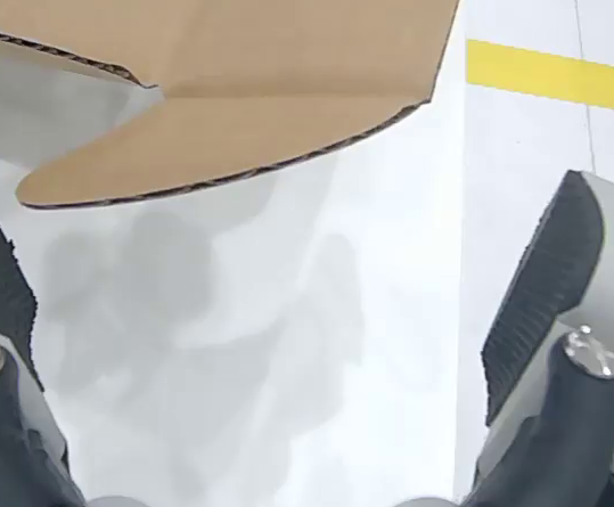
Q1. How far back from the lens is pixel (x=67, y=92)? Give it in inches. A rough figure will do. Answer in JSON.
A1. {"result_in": 10}

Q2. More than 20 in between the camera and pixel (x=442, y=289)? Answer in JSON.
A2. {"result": false}

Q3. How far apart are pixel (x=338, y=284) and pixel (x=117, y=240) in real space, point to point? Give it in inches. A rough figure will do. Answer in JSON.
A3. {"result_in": 4}

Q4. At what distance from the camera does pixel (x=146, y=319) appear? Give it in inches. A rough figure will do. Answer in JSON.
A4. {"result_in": 9}

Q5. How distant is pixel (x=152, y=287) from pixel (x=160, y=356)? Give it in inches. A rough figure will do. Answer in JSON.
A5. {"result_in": 1}

